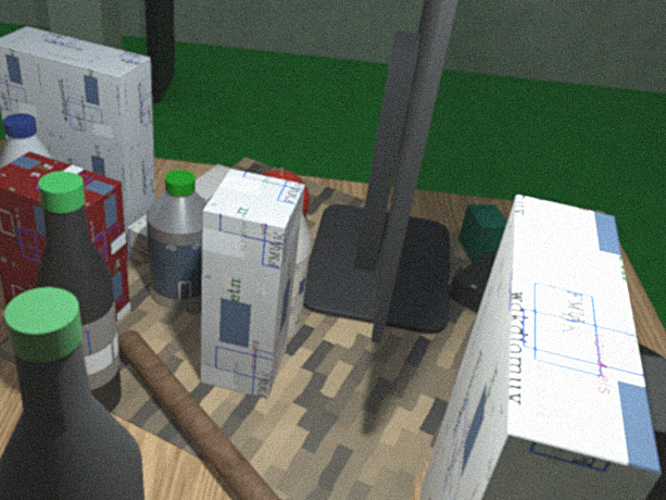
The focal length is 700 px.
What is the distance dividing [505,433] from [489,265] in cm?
56.6

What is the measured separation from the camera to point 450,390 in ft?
2.316

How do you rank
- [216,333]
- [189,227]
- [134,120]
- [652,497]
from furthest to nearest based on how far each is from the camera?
[134,120] > [189,227] > [216,333] > [652,497]

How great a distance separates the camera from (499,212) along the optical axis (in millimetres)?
889

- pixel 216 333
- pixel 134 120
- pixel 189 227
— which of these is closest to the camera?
pixel 216 333

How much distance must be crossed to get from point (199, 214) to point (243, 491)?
0.910ft

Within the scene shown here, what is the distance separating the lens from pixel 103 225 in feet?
2.115

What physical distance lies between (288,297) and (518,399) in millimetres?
383

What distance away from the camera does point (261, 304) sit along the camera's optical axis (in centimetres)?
60.1

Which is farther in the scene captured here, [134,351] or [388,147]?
[388,147]

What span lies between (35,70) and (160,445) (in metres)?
0.409

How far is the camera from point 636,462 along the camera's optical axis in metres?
0.273

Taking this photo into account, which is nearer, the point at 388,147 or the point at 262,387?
the point at 262,387

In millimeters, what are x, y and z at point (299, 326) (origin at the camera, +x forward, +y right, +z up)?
(749, -36, -82)

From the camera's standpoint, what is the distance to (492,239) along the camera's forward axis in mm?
871

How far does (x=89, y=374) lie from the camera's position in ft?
1.934

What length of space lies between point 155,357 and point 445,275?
0.361 m

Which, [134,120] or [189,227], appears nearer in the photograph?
[189,227]

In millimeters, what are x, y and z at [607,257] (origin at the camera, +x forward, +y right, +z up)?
(387, 152, -4)

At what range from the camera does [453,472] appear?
0.417m

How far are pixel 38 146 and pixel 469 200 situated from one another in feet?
1.918

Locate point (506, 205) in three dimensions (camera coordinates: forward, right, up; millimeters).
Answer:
(1014, 252, 64)

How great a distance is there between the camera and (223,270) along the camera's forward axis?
0.587 m
